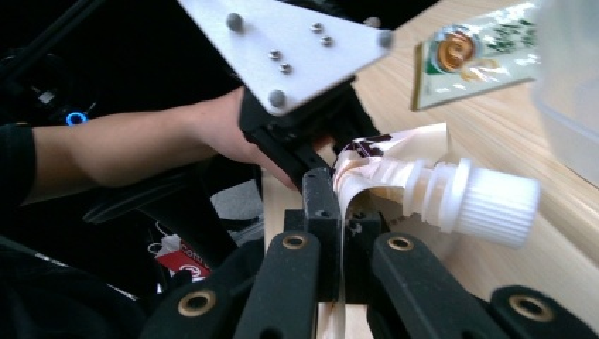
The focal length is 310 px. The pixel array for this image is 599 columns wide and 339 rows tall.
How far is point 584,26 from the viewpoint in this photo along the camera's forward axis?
6.23 inches

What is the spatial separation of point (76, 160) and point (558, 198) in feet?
1.453

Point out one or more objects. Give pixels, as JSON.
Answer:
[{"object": "pouch", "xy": [394, 160]}, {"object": "white cap", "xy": [488, 202]}]

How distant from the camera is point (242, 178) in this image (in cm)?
142.9

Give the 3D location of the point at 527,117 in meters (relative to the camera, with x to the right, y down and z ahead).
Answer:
(0.167, -0.038, 0.223)

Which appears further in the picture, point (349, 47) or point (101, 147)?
point (101, 147)

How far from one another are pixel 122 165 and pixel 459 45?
1.239 feet

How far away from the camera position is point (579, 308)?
0.138 meters

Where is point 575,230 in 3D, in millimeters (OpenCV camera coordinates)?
(144, 32, 159)

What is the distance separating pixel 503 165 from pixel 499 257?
0.228ft

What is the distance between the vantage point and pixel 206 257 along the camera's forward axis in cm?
48.2

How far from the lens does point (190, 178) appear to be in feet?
1.205

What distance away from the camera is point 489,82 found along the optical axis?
268 millimetres

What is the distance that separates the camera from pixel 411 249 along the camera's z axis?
0.068 meters

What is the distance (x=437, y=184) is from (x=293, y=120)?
0.098 meters

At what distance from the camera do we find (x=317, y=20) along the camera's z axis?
0.408 ft

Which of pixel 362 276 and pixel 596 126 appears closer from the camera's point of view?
pixel 362 276

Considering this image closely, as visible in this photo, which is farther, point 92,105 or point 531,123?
point 92,105
